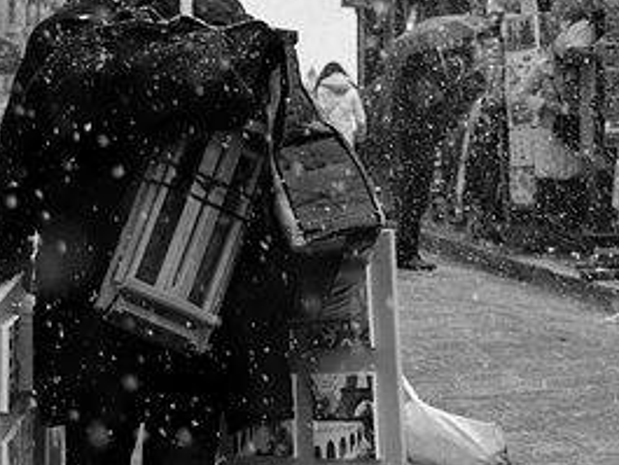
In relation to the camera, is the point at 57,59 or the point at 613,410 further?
the point at 613,410

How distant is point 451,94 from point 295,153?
13992 millimetres

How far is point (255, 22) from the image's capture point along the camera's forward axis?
5435 mm

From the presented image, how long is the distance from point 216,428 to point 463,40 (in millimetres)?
14002

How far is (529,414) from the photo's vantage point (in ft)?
31.5

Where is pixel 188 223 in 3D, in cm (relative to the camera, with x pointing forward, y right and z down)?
(537, -28, -2)

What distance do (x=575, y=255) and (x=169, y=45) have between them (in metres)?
14.1

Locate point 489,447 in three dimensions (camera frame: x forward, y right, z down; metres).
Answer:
(5.95, 0.47, 0.56)

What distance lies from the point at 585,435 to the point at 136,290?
4.02 meters

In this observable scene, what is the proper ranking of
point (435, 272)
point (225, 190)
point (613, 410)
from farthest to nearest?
1. point (435, 272)
2. point (613, 410)
3. point (225, 190)

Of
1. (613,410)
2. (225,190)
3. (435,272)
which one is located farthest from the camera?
(435,272)

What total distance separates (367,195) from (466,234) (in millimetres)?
17356

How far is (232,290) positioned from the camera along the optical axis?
5.52 meters

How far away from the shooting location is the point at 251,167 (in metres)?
5.43

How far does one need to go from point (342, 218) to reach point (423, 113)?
13.8 metres

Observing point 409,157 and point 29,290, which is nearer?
point 29,290

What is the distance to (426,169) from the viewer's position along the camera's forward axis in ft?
62.4

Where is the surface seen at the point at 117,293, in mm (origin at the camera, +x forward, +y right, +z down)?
(5326, -443, 140)

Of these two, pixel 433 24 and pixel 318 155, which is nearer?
pixel 318 155

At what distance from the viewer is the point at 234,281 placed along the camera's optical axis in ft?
18.2

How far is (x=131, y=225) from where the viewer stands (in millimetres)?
5356

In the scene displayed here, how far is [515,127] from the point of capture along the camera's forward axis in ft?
64.2

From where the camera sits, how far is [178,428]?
219 inches
